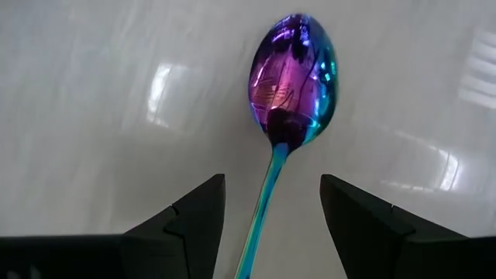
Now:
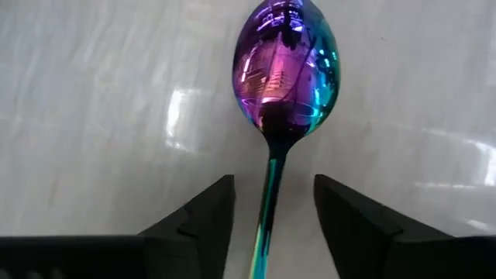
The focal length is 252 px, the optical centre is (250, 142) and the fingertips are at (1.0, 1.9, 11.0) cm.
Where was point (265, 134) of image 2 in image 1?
[270, 138]
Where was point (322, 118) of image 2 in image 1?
[319, 129]
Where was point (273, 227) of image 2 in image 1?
[265, 223]
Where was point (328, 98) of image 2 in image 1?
[325, 107]
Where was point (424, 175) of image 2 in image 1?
[394, 176]
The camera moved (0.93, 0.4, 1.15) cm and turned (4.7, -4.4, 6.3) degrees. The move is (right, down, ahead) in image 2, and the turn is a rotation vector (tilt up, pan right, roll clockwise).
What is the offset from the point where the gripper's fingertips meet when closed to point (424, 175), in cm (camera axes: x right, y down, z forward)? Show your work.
Same point in image 1: (394, 176)
Lens distortion: small
Without the rotation = (394, 176) rotated by (-4.7, 4.4, -6.3) degrees = (427, 181)
Shift in y = 181 - 175 = 6 px, too small to triangulate
Depth ≈ 11.5 cm
Right of the camera = (x - centre x) * depth / focal length = (424 - 250) * 11.5 / 252 = 7.9 cm
Down from the camera = (y - centre y) * depth / focal length = (175 - 142) * 11.5 / 252 = 1.5 cm
From the fingertips = (right, down, depth) - fingertips = (7.9, 1.5, 11.5) - (1.0, 1.9, 11.0) = (6.9, -0.4, 0.5) cm
Between the fingers? no
